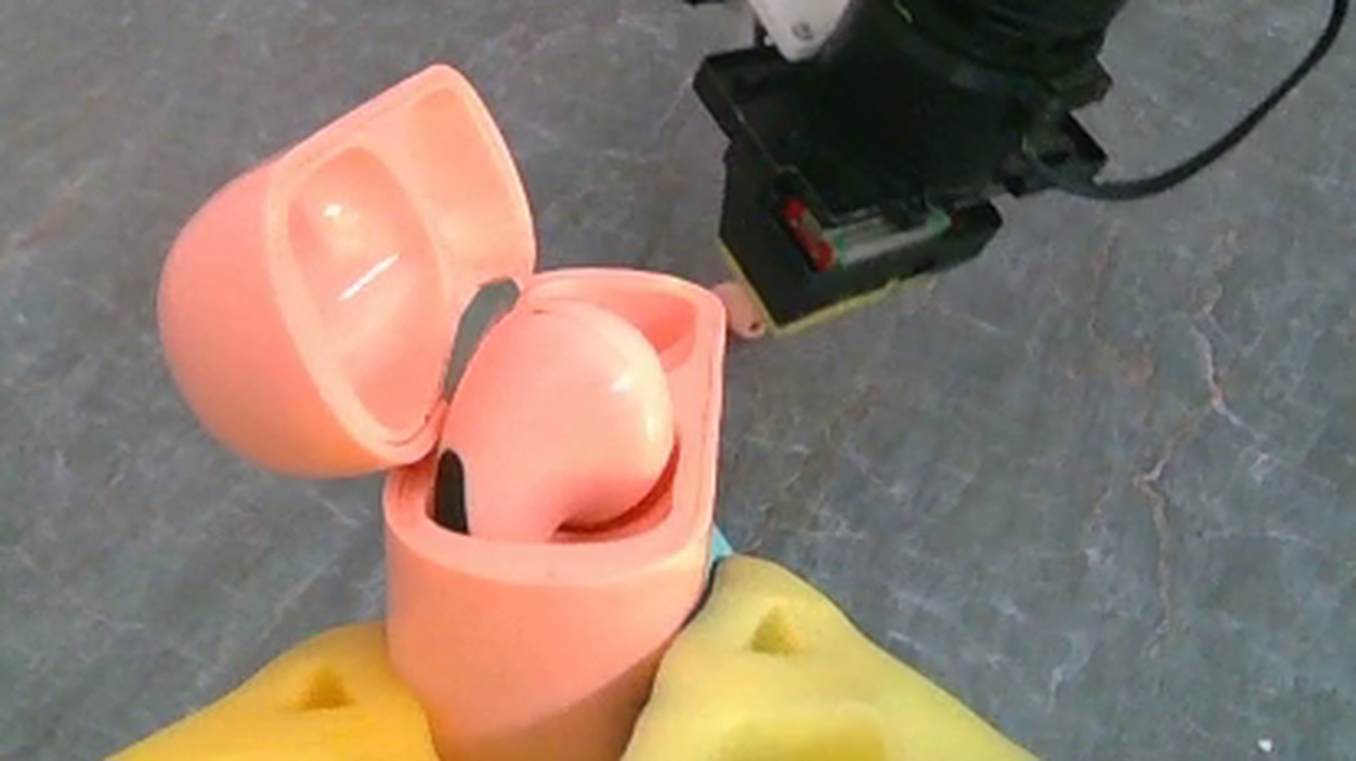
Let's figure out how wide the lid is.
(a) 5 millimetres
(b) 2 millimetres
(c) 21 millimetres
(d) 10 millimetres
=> c
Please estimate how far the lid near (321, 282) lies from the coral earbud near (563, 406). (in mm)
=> 18 millimetres
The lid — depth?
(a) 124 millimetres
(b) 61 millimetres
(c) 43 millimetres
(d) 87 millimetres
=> d
